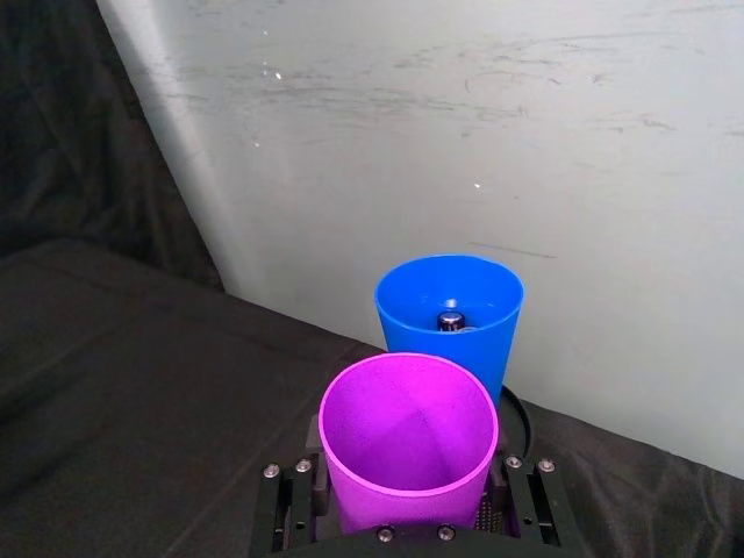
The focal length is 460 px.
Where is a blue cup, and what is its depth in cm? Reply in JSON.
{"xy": [477, 287], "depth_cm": 19.8}
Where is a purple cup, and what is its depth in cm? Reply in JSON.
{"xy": [409, 423], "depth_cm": 14.1}
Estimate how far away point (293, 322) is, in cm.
48.0
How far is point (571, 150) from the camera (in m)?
0.529
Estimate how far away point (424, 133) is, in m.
0.619
